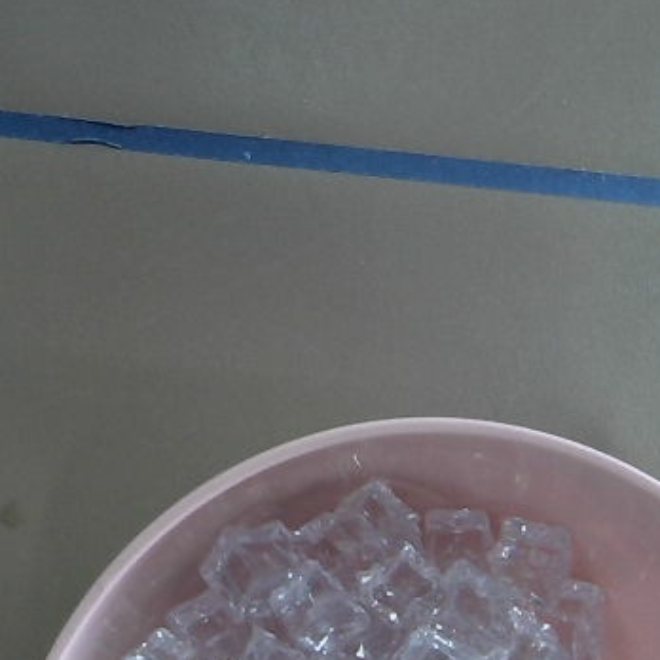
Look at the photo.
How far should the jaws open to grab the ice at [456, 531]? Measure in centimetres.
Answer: That'd be about 2.0 cm.
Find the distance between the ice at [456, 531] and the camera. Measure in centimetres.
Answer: Maybe 26.3 cm.
